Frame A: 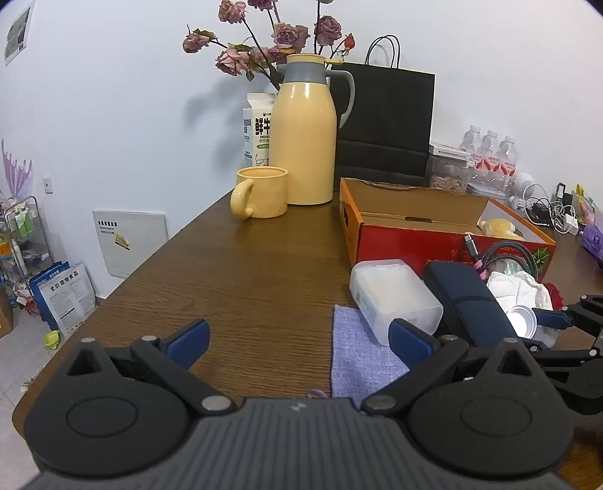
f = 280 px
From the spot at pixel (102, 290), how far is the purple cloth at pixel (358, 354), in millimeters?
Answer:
1469 millimetres.
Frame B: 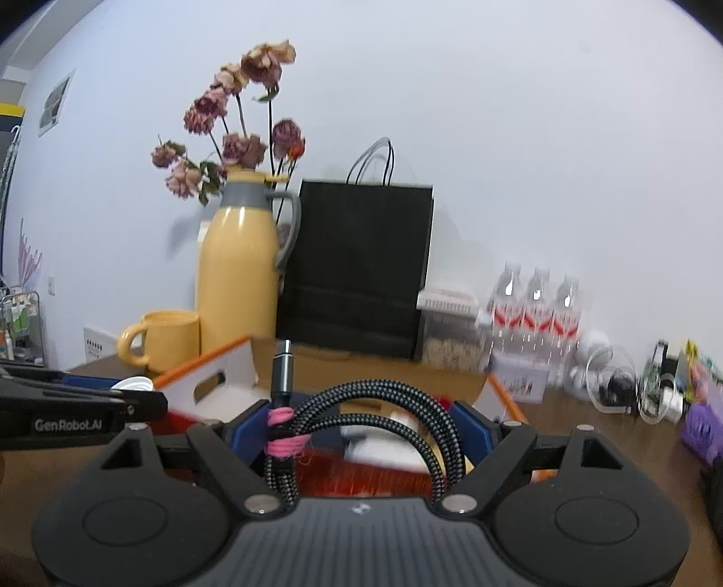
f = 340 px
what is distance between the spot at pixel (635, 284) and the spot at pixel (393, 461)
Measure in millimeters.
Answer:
669 millimetres.
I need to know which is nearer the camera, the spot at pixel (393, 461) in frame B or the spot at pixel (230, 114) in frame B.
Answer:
The spot at pixel (393, 461) in frame B.
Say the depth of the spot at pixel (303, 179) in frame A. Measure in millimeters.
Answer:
538 millimetres.
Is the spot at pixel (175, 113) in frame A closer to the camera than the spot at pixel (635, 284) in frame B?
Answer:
No.
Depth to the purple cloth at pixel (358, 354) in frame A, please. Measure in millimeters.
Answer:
223 millimetres.
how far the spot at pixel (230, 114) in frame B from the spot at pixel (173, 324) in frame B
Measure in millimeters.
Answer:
607 millimetres.
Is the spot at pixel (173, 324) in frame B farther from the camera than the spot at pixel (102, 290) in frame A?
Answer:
No.
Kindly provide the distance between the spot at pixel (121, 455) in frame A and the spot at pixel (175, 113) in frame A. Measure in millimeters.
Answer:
947 millimetres.
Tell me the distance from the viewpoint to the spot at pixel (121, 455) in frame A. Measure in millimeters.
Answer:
35 millimetres.
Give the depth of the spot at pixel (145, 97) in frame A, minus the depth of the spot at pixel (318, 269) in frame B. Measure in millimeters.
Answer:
140 millimetres.
